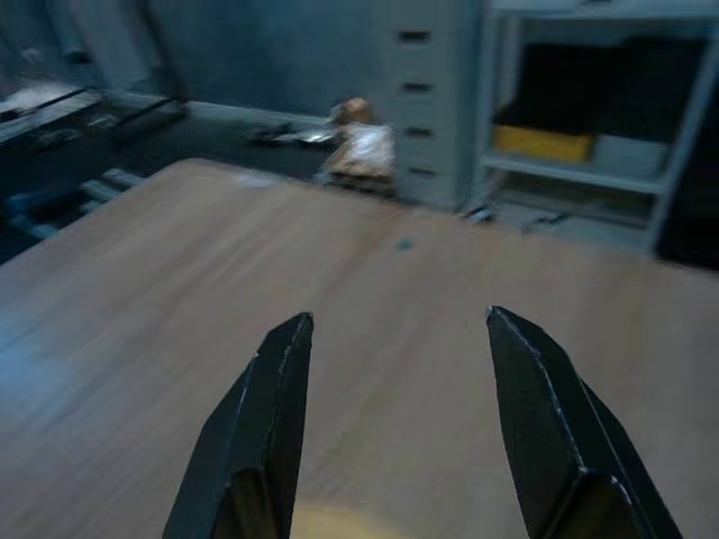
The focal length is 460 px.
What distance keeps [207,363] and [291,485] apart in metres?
0.256

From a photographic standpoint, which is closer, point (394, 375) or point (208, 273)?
point (394, 375)

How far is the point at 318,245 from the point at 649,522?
0.344m

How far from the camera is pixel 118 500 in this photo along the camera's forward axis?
0.826ft

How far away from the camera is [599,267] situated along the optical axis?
1.031 ft

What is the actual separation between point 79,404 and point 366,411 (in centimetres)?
19.8

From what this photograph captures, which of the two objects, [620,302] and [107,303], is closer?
[620,302]

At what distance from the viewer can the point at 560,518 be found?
0.073m

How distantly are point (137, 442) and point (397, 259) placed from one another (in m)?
0.213

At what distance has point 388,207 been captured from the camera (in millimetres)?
415

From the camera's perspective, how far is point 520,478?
0.290 feet

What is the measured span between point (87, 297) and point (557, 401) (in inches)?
16.72

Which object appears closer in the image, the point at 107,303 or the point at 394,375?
the point at 394,375

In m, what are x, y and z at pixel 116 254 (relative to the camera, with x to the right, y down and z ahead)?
(-0.237, -0.015, 0.443)

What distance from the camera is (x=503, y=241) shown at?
35.2 cm

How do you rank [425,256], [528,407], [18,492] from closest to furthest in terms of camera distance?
[528,407] < [18,492] < [425,256]

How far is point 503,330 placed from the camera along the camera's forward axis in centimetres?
10.0

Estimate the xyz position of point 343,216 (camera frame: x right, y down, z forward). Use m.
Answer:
(-0.019, -0.049, 0.418)

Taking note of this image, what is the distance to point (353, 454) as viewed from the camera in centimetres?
24.6

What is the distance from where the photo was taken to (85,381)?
12.83 inches

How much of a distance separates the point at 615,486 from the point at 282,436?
49mm

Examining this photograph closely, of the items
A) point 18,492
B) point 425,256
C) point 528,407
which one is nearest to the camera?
point 528,407

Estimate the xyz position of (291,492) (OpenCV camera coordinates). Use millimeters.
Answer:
(-13, 39, 82)
